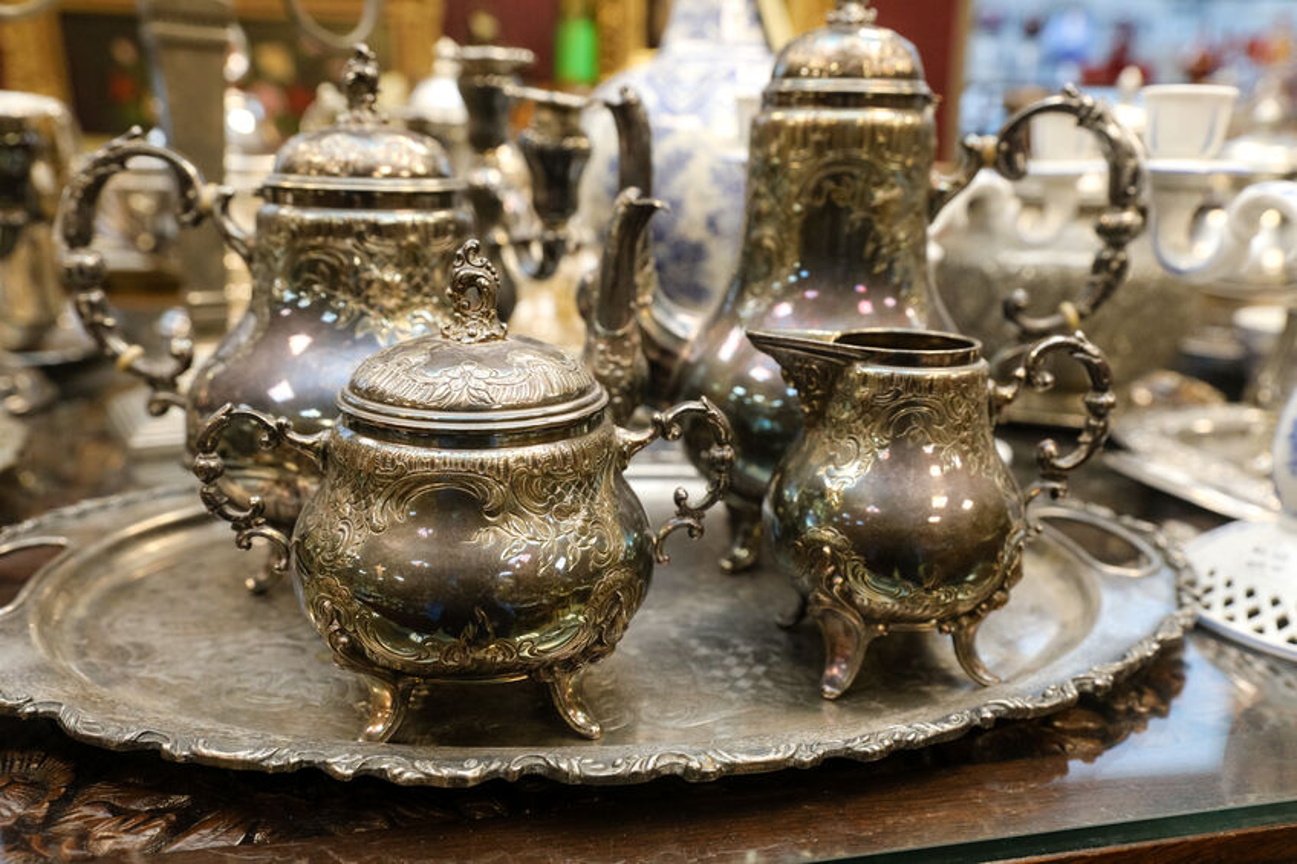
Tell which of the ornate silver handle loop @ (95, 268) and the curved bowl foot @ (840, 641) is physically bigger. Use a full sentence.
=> When sizing up the curved bowl foot @ (840, 641) and the ornate silver handle loop @ (95, 268), the larger one is the ornate silver handle loop.
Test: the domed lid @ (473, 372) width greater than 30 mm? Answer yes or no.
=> yes
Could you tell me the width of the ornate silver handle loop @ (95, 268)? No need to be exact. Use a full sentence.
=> The physical width of the ornate silver handle loop @ (95, 268) comes out to 67 mm.
